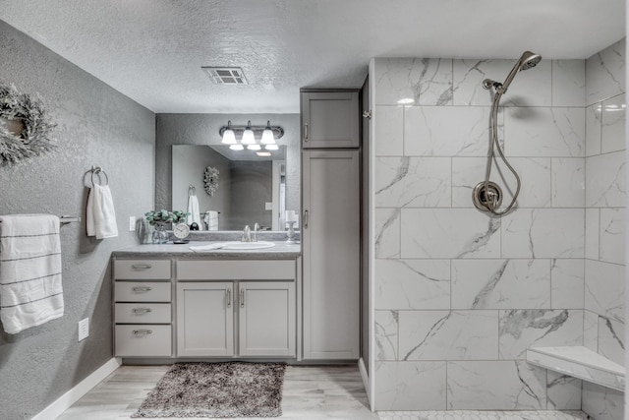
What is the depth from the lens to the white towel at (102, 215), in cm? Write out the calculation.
Edges: (97, 183), (103, 239)
True size parallel to the image plane: about 37.7 cm
Apparent size = sqrt((103 - 97)^2 + (239 - 183)^2) = 56 px
Focal length: about 360 px
Depth = focal length * true size / apparent size = 360 * 37.7 / 56 = 242.4 cm
